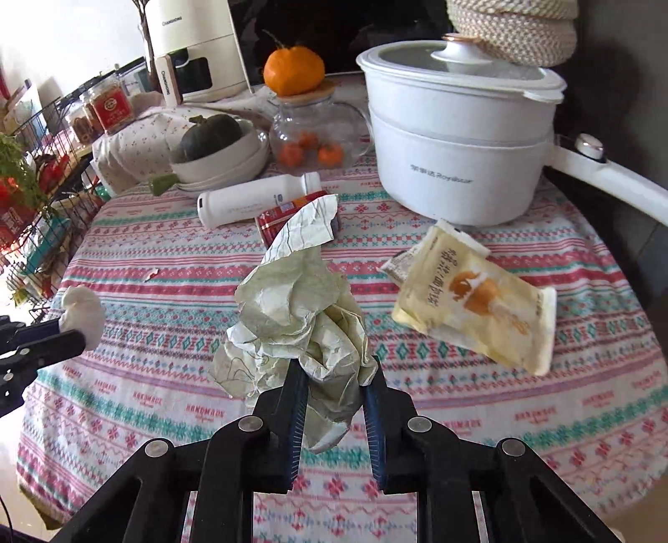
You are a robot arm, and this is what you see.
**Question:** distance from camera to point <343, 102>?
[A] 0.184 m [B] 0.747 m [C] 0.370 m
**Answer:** C

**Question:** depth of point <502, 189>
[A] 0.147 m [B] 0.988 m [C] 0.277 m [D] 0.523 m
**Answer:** C

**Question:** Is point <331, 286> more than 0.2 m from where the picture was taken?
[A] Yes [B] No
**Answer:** B

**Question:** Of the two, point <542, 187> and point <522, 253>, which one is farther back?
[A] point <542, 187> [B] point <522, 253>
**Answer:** A

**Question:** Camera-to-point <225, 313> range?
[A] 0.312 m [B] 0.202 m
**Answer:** A

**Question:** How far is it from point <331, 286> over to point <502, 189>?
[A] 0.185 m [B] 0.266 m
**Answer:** B

